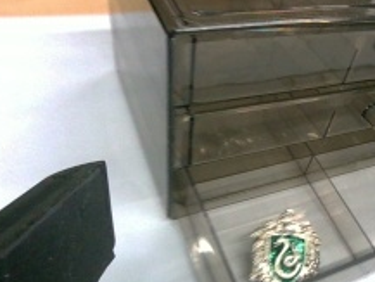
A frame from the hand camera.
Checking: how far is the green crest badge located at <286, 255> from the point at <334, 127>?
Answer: ~6.9 centimeters.
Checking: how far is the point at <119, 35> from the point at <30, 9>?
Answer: ~17.3 centimeters.
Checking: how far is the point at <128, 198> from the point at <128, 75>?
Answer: ~7.0 centimeters.
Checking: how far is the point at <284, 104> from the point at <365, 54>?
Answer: ~4.2 centimeters.
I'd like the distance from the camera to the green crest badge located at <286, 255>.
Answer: ~17.8 centimeters.
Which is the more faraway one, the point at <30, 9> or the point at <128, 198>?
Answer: The point at <30, 9>.
